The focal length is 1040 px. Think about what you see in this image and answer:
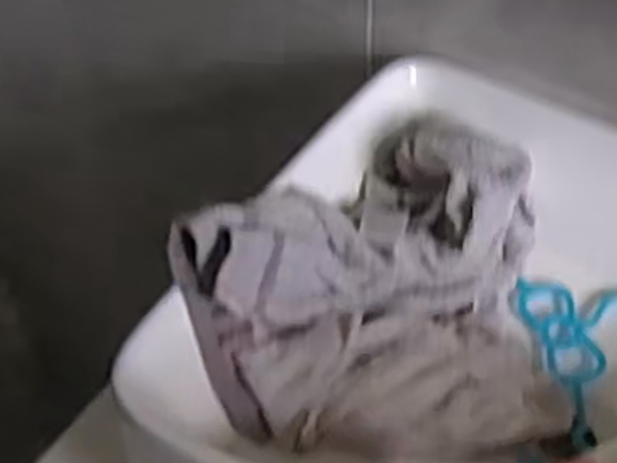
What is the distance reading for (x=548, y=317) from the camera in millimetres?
753

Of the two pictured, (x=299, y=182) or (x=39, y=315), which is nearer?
(x=299, y=182)

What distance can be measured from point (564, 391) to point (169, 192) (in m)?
0.827

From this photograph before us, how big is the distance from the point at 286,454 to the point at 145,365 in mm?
116

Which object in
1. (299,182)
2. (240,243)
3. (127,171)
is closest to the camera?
(240,243)

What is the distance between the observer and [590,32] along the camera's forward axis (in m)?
0.704

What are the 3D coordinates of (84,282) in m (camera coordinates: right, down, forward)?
(-0.314, 0.070, 1.494)

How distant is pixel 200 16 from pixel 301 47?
0.357 ft

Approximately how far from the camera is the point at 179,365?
63.3 cm

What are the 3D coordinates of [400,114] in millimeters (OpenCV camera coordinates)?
(70, -88, 780)

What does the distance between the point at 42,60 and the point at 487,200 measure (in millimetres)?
786

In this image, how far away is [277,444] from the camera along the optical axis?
2.189 ft

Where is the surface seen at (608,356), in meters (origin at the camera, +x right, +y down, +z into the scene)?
(0.218, 0.091, 0.746)

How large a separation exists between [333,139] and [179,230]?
154 mm

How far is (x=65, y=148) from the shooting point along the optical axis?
1388 mm

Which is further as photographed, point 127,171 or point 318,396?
point 127,171

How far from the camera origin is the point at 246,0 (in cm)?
86.7

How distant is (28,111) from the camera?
1.346 m

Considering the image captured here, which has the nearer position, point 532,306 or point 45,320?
point 532,306

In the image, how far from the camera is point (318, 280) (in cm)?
70.7

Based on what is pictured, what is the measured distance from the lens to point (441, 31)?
806 mm

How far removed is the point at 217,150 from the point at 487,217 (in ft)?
2.476

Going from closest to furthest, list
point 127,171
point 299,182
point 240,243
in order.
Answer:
point 240,243
point 299,182
point 127,171
